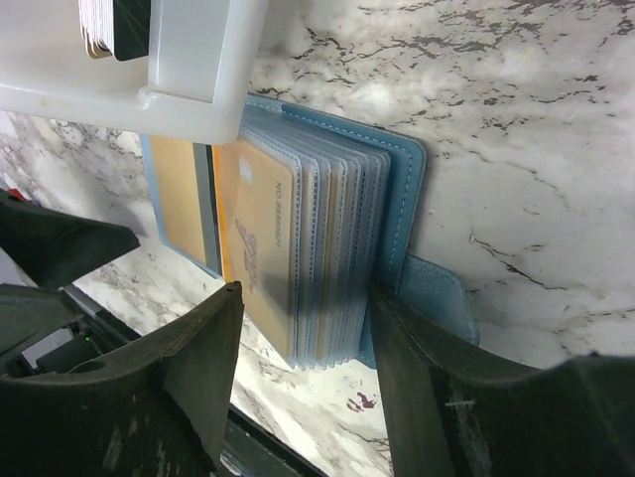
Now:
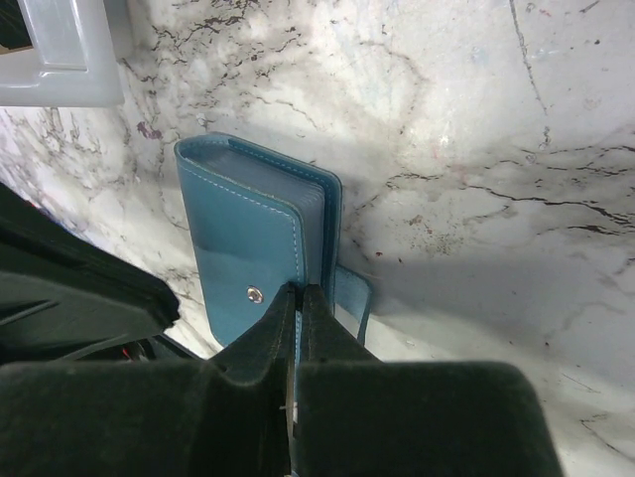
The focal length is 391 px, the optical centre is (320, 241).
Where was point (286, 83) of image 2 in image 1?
[537, 145]
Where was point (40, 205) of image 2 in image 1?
[29, 195]
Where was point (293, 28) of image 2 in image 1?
[592, 77]
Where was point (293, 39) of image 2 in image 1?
[584, 91]
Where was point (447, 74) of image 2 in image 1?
out of view
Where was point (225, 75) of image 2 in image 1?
[422, 112]
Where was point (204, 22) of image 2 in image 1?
[413, 40]
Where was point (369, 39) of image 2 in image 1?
out of view
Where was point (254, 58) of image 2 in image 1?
[490, 102]
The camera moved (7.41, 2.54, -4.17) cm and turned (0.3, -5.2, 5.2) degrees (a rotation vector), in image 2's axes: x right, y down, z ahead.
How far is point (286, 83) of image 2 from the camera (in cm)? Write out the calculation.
Match in image 1: (537, 145)
Lens distortion: small
Without the rotation = (537, 145) rotated by (-0.3, 5.2, -5.2) degrees = (575, 120)
Disparity in x = 575 - 286 = 289 px
Pixels from centre = 575 - 320 = 255 px
Depth = (focal length * move right - pixels from centre * move ahead) / disparity = (391 * 7.41 - 255 * (-4.17)) / 289 = (2897.31 - (-1063.35)) / 289 = 3960.66 / 289 = 13.7 cm
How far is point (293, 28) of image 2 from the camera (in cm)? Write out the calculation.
Match in image 1: (592, 77)
Lens distortion: small
Without the rotation = (592, 77) rotated by (-0.3, 5.2, -5.2) degrees = (630, 41)
Disparity in x = 630 - 293 = 337 px
Pixels from centre = 630 - 320 = 310 px
Depth = (focal length * move right - pixels from centre * move ahead) / disparity = (391 * 7.41 - 310 * (-4.17)) / 337 = (2897.31 - (-1292.7)) / 337 = 4190.01 / 337 = 12.4 cm
